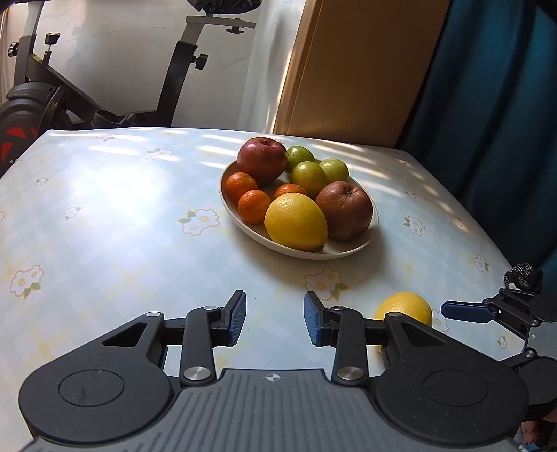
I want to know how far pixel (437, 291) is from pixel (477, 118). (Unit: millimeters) about 472 millimeters
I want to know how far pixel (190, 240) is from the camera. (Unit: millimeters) about 254 millimeters
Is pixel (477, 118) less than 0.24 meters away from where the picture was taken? nope
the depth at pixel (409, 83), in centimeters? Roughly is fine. about 48 centimeters
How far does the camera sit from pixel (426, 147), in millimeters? about 584 millimeters
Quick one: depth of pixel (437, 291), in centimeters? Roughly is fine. about 27 centimeters
